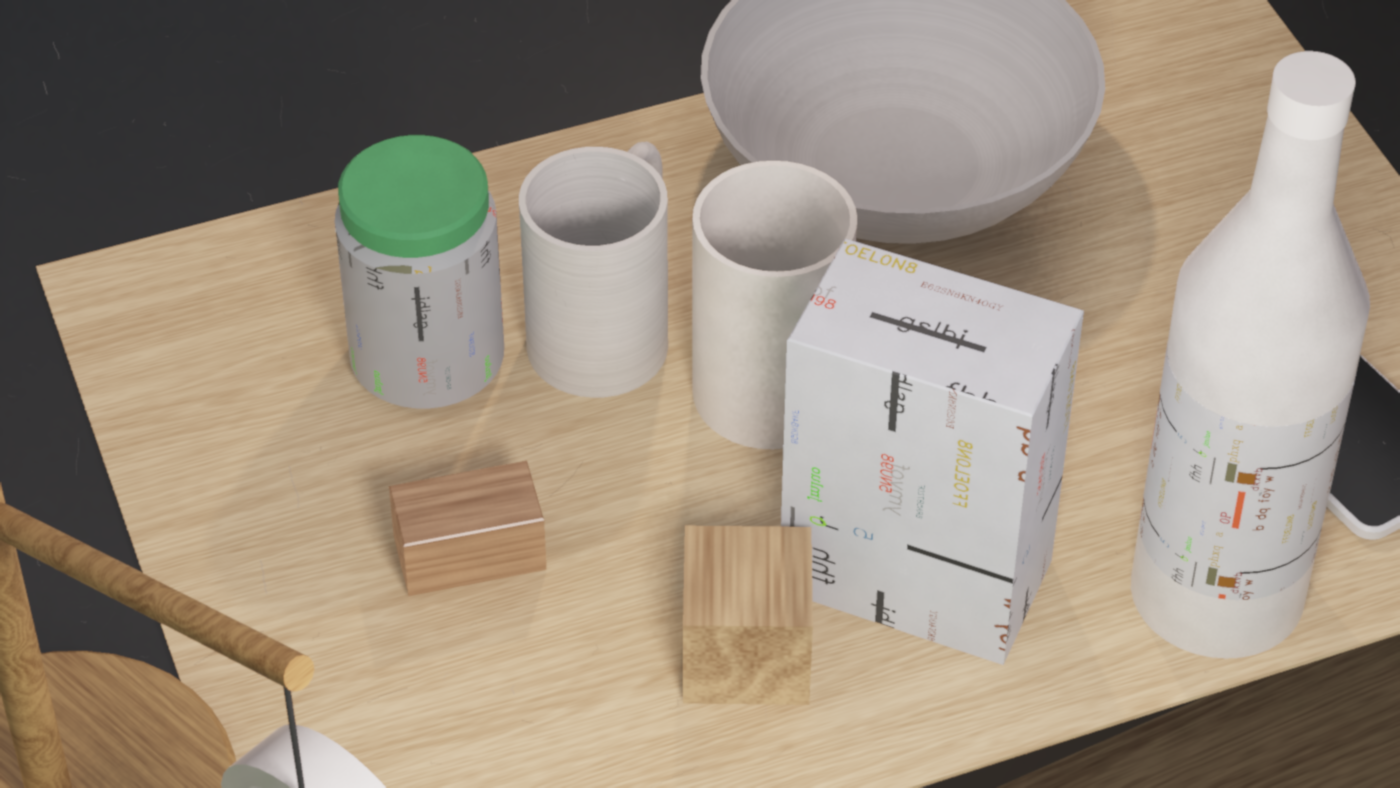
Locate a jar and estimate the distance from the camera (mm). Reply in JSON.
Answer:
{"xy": [420, 271], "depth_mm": 1445}

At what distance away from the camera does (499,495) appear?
4.713ft

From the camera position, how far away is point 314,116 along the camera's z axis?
5.423 ft

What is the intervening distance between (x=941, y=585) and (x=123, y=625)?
1.164 ft

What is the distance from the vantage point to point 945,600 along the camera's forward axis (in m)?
1.404

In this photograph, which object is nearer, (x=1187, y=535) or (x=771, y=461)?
(x=1187, y=535)

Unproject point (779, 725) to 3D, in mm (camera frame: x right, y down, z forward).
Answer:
(34, 140, 1398)

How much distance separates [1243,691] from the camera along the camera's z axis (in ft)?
7.324

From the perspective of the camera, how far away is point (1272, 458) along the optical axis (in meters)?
1.326

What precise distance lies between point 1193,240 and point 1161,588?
0.800ft

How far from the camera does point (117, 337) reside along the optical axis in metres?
1.548

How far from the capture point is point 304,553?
1460mm

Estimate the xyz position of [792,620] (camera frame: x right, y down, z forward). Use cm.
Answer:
(3.8, 9.4, 136.7)

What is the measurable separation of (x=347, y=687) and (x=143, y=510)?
0.139 meters

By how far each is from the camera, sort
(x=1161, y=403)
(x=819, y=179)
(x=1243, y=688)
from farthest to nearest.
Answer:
(x=1243, y=688)
(x=819, y=179)
(x=1161, y=403)

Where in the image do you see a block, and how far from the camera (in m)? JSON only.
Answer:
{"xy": [468, 528], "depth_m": 1.424}

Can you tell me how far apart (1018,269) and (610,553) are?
10.23 inches

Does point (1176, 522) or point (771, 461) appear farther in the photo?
point (771, 461)

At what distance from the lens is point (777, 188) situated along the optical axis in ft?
4.840
